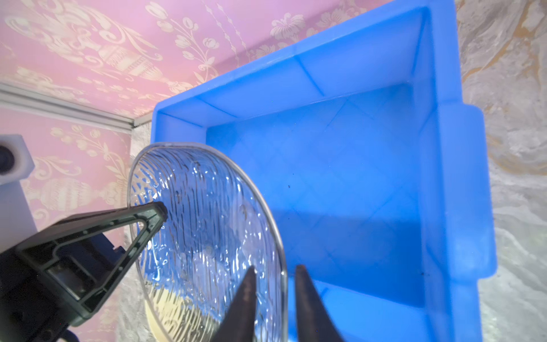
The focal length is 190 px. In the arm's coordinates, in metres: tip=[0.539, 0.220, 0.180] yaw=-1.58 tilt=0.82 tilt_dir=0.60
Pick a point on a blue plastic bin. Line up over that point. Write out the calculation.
Blue plastic bin: pixel (346, 125)
Going straight down, the gripper lands at: (274, 277)
Gap right in the image ≈ 0.012 m
Gap up in the image ≈ 0.122 m
Image right, in the arm's axes = (cos(yaw), sin(yaw)) = (cos(-1.58), sin(-1.58)) = (-0.009, -1.000)
Image up, in the arm's axes = (-sin(yaw), cos(yaw)) = (1.000, -0.009)
Move = gap right × image right + gap up × image up = 0.012 × (-0.009, -1.000) + 0.122 × (1.000, -0.009) = (0.122, -0.013) m
Goal = tip + move = (0.539, 0.220) + (0.122, -0.013) = (0.661, 0.207) m
Distance to move = √(0.122² + (-0.013)²) = 0.123 m
Lined up already (within 0.02 m)? 0.123 ≥ 0.02, so no
